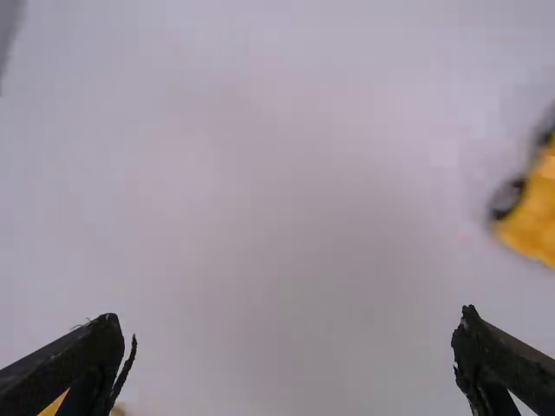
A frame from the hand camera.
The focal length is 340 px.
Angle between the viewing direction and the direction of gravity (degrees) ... 19
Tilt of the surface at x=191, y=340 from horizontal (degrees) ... 0
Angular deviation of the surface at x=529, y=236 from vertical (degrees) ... 54
